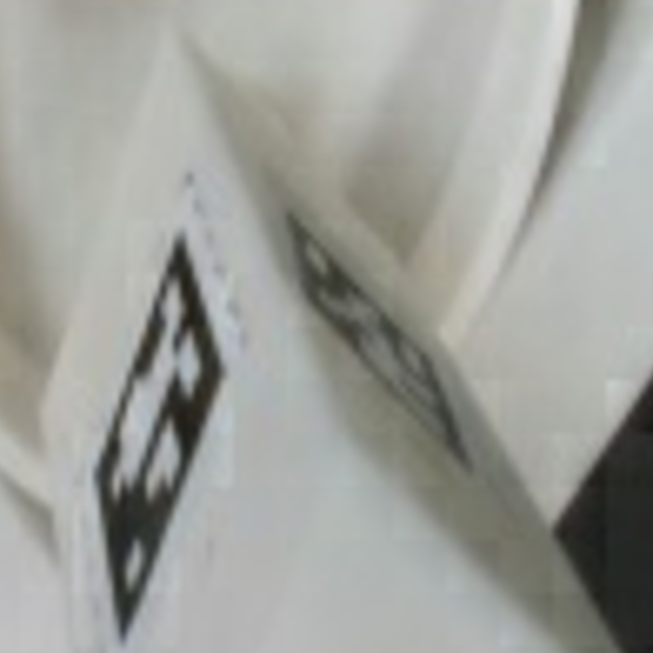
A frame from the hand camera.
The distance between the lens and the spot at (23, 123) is 0.156 m.
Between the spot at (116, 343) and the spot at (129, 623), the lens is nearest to the spot at (129, 623).
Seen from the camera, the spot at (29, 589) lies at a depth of 0.146 m.
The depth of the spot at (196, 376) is 0.106 m.
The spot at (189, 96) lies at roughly 0.126 m from the camera.
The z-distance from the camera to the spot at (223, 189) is 0.111 m.
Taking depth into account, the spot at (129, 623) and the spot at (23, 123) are 0.066 m apart.
